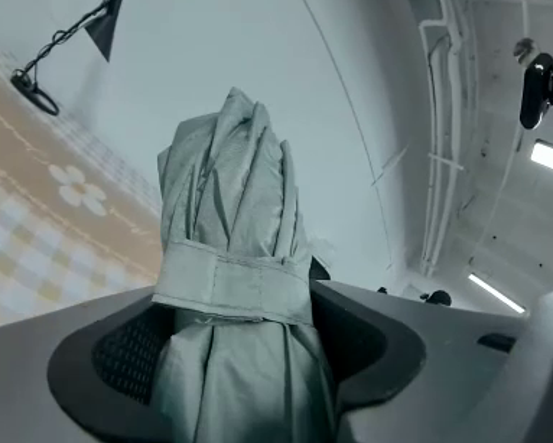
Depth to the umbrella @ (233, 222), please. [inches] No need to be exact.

4 inches.

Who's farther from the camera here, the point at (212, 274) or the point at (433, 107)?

The point at (433, 107) is further away.

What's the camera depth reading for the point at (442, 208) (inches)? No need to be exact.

95 inches, roughly.

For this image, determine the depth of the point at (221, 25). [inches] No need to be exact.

About 30 inches.

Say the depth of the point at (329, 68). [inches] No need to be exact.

Roughly 47 inches from the viewpoint.

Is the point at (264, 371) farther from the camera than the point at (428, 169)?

no

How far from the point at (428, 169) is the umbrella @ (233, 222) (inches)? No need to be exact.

Roughly 135 inches in a straight line.

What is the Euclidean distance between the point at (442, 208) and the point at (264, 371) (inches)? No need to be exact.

About 121 inches.

